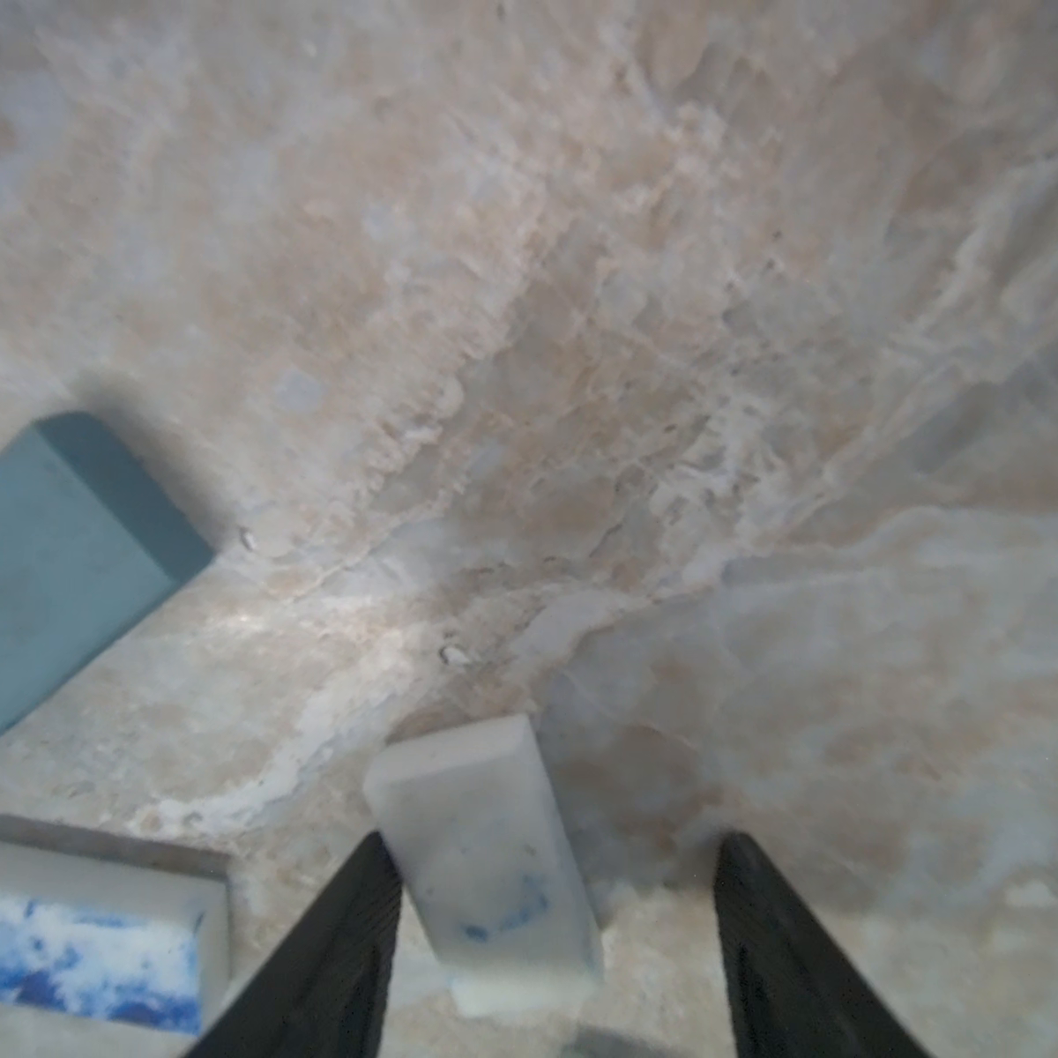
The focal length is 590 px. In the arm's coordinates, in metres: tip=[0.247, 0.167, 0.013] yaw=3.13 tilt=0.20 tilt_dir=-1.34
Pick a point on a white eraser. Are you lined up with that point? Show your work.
White eraser: at (486, 871)
Going straight down, the gripper lands at: (566, 868)
Gap right in the image ≈ -0.011 m
Gap up in the image ≈ 0.007 m
Image right, in the arm's axes = (cos(yaw), sin(yaw)) = (cos(3.13), sin(3.13)) = (-1.000, 0.012)
Image up, in the arm's axes = (-sin(yaw), cos(yaw)) = (-0.012, -1.000)
Move = gap right × image right + gap up × image up = -0.011 × (-1.000, 0.012) + 0.007 × (-0.012, -1.000) = (0.011, -0.007) m
New position = tip + move = (0.247, 0.167) + (0.011, -0.007) = (0.258, 0.160) m
Length of the move = √(0.011² + (-0.007)²) = 0.013 m
Lined up (within 0.02 m)? 0.013 < 0.02, so yes
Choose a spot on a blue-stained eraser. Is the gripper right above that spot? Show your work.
Blue-stained eraser: at (69, 953)
Going straight down, the gripper lands at: (566, 868)
Gap right in the image ≈ -0.081 m
Gap up in the image ≈ -0.015 m
Image right, in the arm's axes = (cos(yaw), sin(yaw)) = (cos(3.13), sin(3.13)) = (-1.000, 0.012)
Image up, in the arm's axes = (-sin(yaw), cos(yaw)) = (-0.012, -1.000)
Move = gap right × image right + gap up × image up = -0.081 × (-1.000, 0.012) + (-0.015) × (-0.012, -1.000) = (0.081, 0.014) m
New position = tip + move = (0.247, 0.167) + (0.081, 0.014) = (0.328, 0.181) m
Length of the move = √(0.081² + 0.014²) = 0.082 m
Lined up (within 0.02 m)? 0.082 ≥ 0.02, so no
